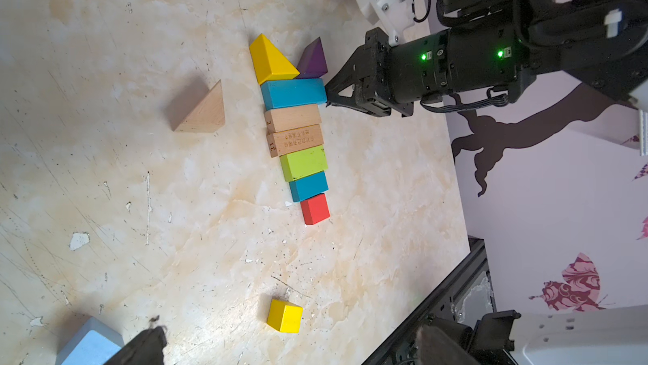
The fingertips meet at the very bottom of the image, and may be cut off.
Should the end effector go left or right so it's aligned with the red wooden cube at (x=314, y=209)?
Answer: right
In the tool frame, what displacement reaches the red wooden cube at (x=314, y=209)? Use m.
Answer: right 0.036 metres, down 0.080 metres and forward 0.223 metres
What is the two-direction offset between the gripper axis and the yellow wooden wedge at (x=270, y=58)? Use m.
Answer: left 0.016 metres and up 0.075 metres
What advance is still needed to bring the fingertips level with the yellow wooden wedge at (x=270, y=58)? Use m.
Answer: 0.255 metres
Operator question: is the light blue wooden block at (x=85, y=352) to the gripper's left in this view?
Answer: yes
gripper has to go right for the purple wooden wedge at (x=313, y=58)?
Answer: yes
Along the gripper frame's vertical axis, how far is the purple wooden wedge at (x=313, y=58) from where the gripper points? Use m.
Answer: up 0.073 metres
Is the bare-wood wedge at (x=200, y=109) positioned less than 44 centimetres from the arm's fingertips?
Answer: yes
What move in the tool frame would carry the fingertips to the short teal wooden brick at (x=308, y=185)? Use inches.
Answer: right 1.1 inches, down 2.2 inches and forward 9.2 inches
